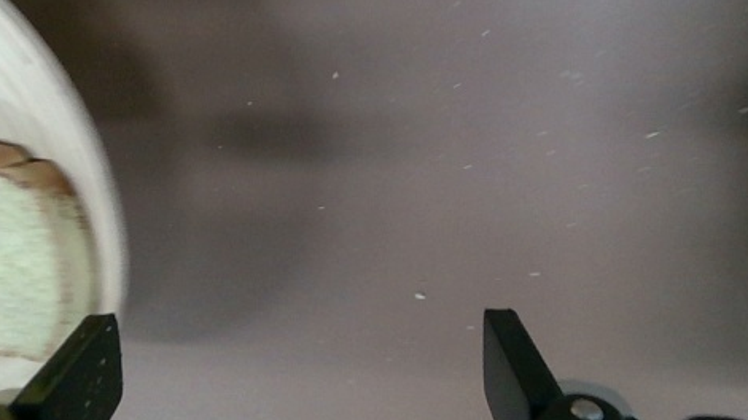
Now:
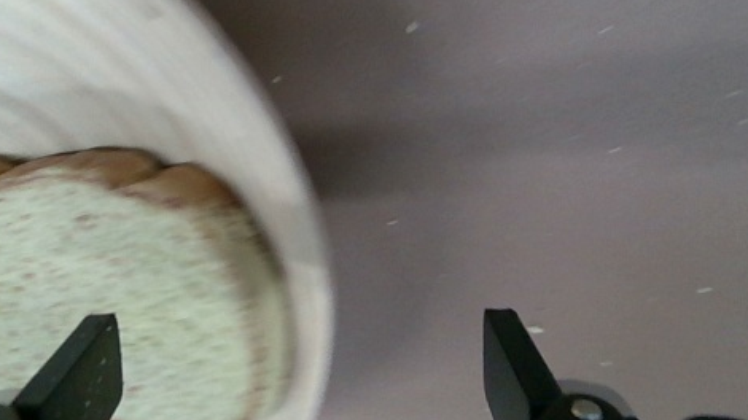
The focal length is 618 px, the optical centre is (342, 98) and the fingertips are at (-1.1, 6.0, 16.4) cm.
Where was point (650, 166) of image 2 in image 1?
[491, 179]
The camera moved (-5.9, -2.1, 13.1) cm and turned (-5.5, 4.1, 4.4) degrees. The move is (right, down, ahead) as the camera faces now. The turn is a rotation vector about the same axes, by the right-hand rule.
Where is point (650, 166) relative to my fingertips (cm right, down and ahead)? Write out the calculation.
Match in image 1: (491, 179)
Lens distortion: small
Corrected for the turn = (491, 179) rotated by (5.5, -4.1, -4.4) degrees = (447, 109)
Shift in x = 447 − 650 = -203 px
Pixels from centre = 447 − 342 = 105 px
Depth = (focal length × move right − pixels from centre × move ahead) / shift = (618 × (-5.9) − 105 × 13.1) / (-203) = (-3646.2 − 1375.5) / (-203) = -5021.7 / (-203) = 24.7 cm
Right of the camera = (x − centre x) × depth / focal length = (650 − 342) × 24.7 / 618 = 12.3 cm
Down from the camera = (y − centre y) × depth / focal length = (166 − 98) × 24.7 / 618 = 2.7 cm
Offset = (right, down, depth) − fingertips = (12.3, 2.7, 24.7) − (-1.1, 6.0, 16.4) = (13.4, -3.3, 8.3) cm
Between the fingers? no
